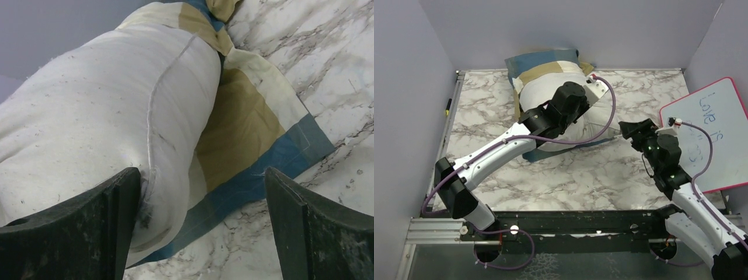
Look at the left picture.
Determine whether the pillowcase at pixel (243, 134) is positioned at a distance of less than 200 millimeters from the camera.
Answer:
Nope.
Does the surface at (223, 178) fall at a range of less than 200 millimeters from the camera?
Answer:
Nope.
Depth to the surface at (327, 163), please. Roughly is fine.
Answer:
Roughly 273 millimeters.
Tell me how far into the scene the surface at (48, 249) sits, measured from the camera. Roughly is fine.
Answer:
Roughly 69 millimeters.
I'm wondering how far the pillowcase at pixel (243, 134) is from the surface at (137, 46). Roughly is fine.
Answer:
Roughly 202 millimeters.
Let me know the depth of the surface at (47, 112). Roughly is fine.
Answer:
Roughly 208 millimeters.
Of the two, the surface at (282, 251) and the surface at (137, 46), which one is farther back?
Answer:
The surface at (137, 46).
